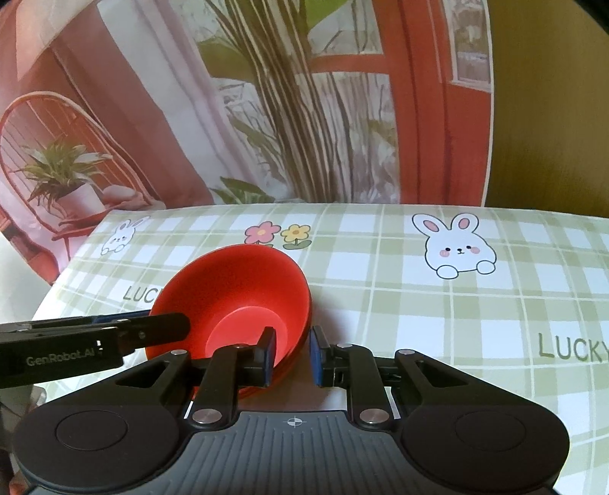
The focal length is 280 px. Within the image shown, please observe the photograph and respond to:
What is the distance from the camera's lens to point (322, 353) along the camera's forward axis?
10.2 cm

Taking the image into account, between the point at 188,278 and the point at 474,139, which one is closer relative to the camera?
the point at 188,278

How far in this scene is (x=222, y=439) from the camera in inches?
1.96

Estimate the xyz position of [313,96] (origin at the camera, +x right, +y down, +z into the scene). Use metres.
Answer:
(0.024, -0.184, 0.271)

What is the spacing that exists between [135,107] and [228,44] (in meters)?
0.17

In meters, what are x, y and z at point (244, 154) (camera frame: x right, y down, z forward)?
(-0.063, -0.152, 0.364)

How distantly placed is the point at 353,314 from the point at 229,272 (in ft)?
0.34

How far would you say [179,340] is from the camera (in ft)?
0.58

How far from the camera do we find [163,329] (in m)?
0.17

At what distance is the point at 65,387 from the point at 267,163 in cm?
39.0

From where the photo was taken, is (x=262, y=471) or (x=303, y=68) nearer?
(x=262, y=471)

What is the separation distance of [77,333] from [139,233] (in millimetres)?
342

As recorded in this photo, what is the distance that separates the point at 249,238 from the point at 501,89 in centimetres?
32.6

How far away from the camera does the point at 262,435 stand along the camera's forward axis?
2.04 inches

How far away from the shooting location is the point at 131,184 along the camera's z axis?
459 millimetres

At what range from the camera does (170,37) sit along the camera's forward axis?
0.741 feet

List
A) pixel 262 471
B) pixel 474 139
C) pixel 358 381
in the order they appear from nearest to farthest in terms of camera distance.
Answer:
pixel 262 471, pixel 358 381, pixel 474 139

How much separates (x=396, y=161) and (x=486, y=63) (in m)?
0.16

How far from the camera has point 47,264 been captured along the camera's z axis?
2.303ft

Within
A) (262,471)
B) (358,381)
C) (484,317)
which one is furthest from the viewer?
(484,317)

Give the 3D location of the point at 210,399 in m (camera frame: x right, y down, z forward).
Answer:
(-0.020, 0.032, 0.062)

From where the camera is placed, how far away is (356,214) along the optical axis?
31.0cm
